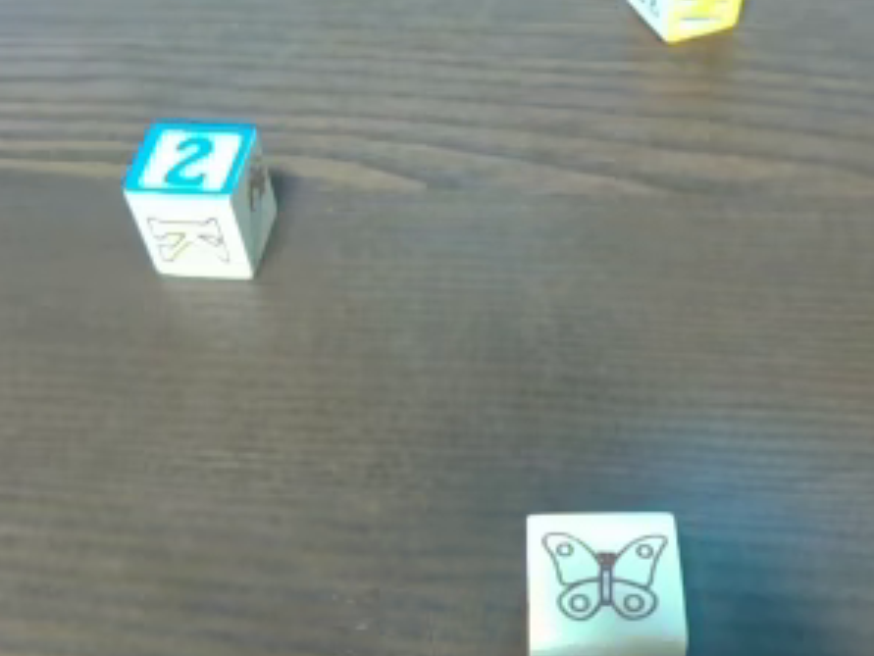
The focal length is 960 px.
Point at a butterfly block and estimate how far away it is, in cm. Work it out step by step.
Position in the image: (198, 183)
Edge pixels: (200, 122), (200, 275)
Size in pixels = 275 − 122 = 153 px
Physical size ≈ 4.2 cm
Depth = focal length × physical size / size in pixels = 960 × 4.2 / 153 = 26.4 cm
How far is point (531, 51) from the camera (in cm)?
33.6
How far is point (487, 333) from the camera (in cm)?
26.2
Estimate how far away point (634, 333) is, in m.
0.262
